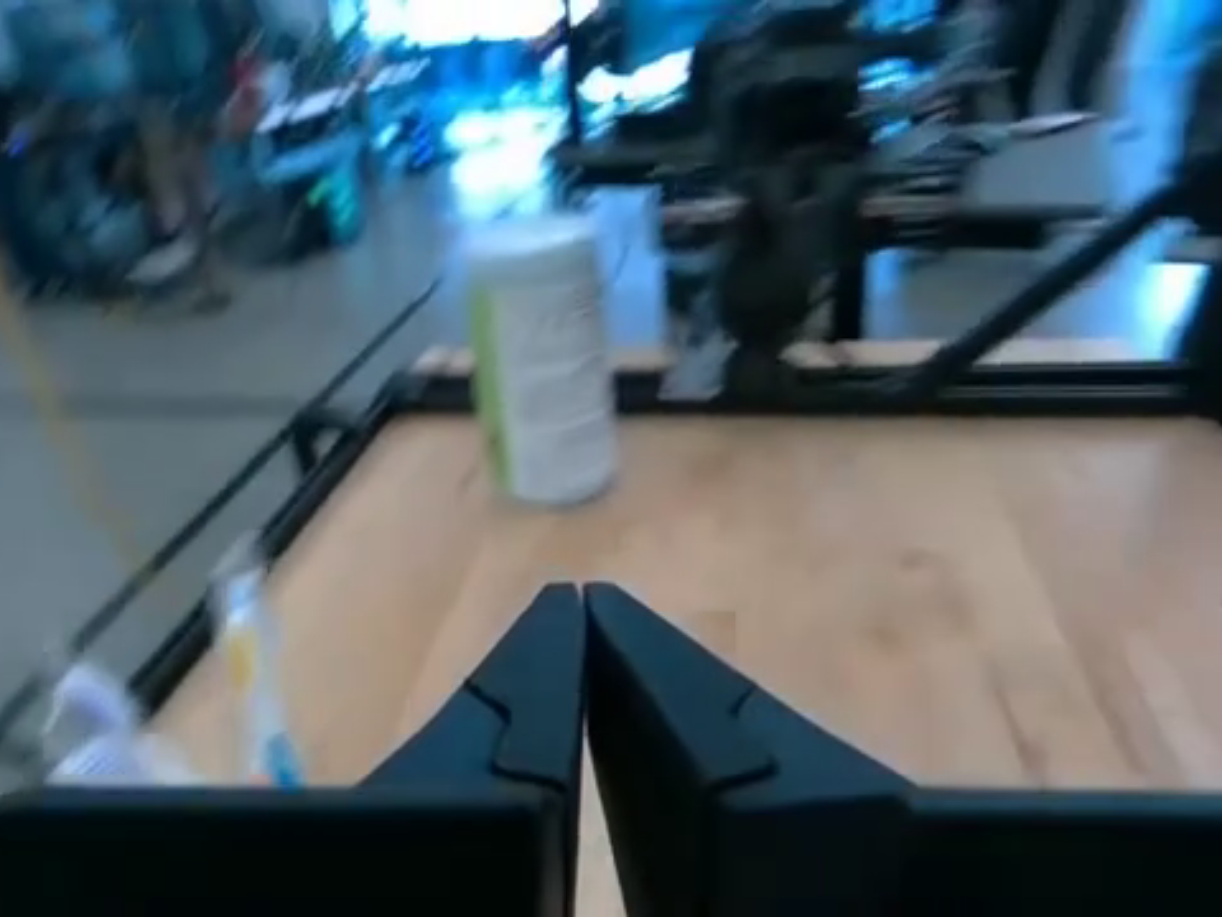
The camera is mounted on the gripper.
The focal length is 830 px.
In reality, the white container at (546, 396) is 9.7 centimeters wide.
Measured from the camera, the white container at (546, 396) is 61.3 centimeters away.
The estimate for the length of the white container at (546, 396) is 21.4 centimeters.
